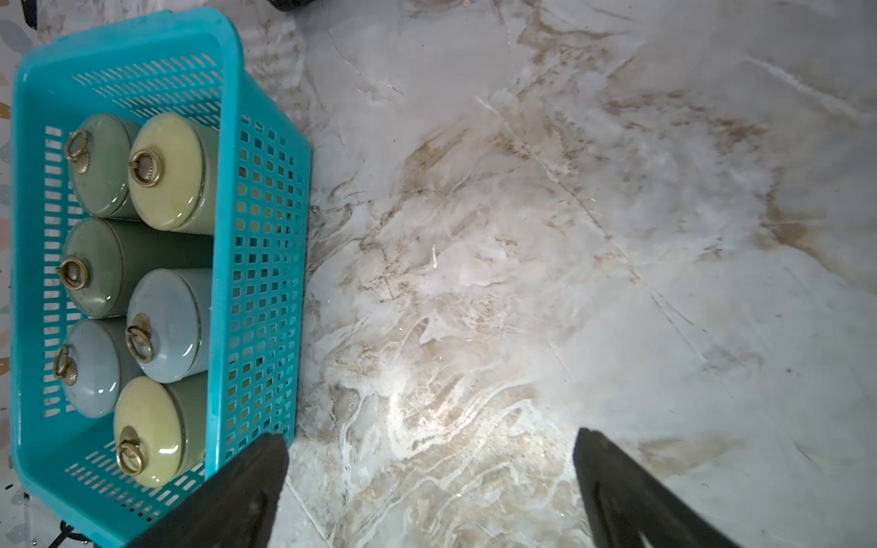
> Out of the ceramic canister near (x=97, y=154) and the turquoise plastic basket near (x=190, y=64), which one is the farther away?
the ceramic canister
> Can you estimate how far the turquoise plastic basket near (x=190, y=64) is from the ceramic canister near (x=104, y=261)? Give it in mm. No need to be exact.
163 mm
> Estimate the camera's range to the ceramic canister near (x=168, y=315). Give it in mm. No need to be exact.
216 mm
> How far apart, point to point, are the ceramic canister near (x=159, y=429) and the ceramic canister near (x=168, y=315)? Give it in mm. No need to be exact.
77 mm
